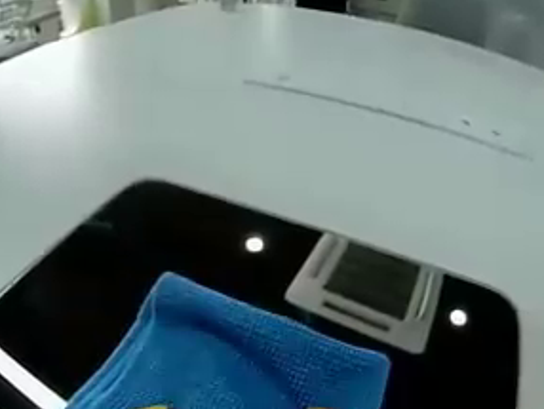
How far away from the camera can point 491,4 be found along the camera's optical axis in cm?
81.3

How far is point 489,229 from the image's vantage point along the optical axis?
235 millimetres

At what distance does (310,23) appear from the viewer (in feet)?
2.455

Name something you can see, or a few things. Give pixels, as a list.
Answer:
- dark mirror (158, 282)

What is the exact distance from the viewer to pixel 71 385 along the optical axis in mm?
129

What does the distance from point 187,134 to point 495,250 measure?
24.0cm

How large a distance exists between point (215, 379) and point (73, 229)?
134 mm

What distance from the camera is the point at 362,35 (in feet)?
2.274

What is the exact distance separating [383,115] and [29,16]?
161.98 inches

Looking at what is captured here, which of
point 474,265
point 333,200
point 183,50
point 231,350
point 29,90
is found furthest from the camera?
point 183,50

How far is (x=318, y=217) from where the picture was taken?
0.763ft

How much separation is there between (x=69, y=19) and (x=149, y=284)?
4.551 m

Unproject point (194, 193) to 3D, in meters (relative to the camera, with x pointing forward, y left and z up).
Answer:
(0.235, 0.046, 0.007)

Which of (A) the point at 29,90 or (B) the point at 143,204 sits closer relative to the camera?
(B) the point at 143,204

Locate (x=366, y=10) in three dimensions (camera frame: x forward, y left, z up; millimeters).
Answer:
(2304, -629, 1236)

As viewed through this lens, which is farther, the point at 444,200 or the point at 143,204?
the point at 444,200

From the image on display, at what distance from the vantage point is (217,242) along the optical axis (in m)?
0.202

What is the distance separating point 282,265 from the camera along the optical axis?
0.629 ft
